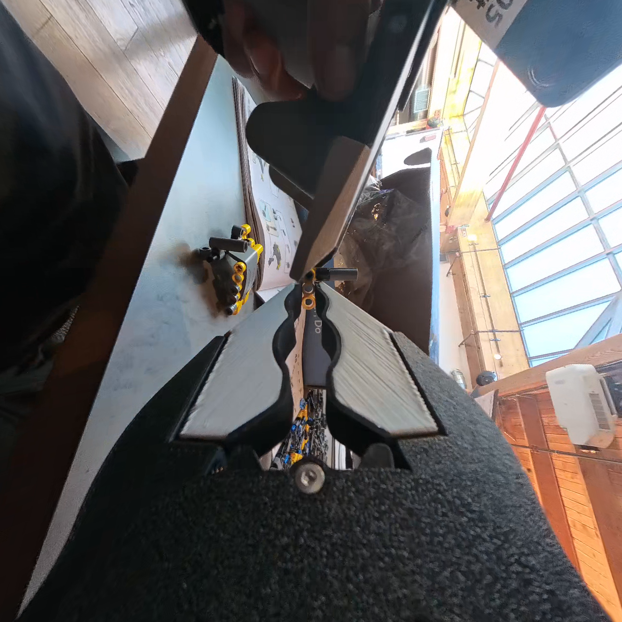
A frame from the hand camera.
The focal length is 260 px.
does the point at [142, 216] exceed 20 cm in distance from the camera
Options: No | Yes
No
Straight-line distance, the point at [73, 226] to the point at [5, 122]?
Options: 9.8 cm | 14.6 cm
9.8 cm
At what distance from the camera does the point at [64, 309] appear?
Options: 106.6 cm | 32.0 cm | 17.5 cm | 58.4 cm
32.0 cm
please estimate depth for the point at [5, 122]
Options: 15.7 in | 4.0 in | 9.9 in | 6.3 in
6.3 in
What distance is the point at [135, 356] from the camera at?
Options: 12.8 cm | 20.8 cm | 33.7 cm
12.8 cm
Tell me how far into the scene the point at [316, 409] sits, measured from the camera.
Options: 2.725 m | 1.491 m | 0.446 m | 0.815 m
0.446 m
